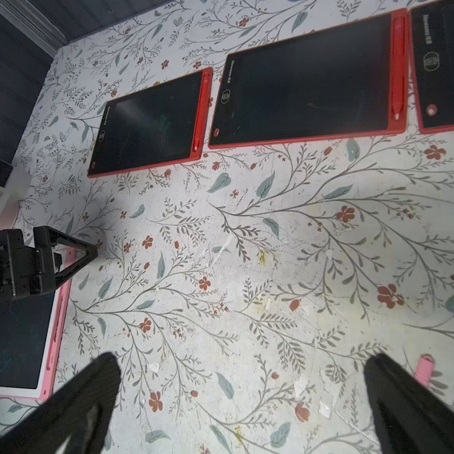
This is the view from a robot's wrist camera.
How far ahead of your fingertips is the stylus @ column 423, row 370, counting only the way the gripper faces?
Approximately 6.0 cm.
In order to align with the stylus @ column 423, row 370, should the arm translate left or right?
I'm going with right.
